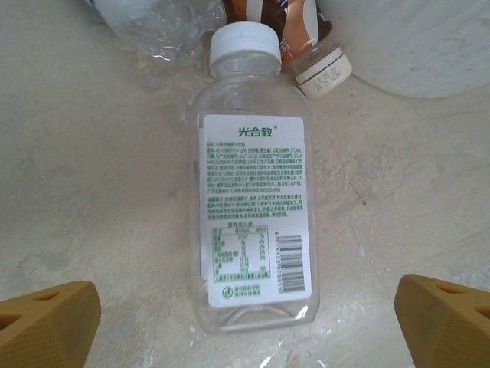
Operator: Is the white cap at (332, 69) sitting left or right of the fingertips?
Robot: Right.
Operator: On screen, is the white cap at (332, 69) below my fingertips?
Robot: No.
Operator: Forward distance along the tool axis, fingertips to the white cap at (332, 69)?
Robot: Approximately 119 millimeters.
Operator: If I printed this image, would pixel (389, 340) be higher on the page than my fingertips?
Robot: No.
